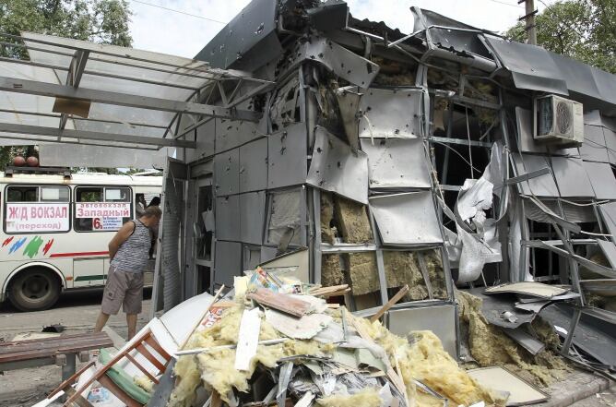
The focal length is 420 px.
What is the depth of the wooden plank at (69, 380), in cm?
321.9
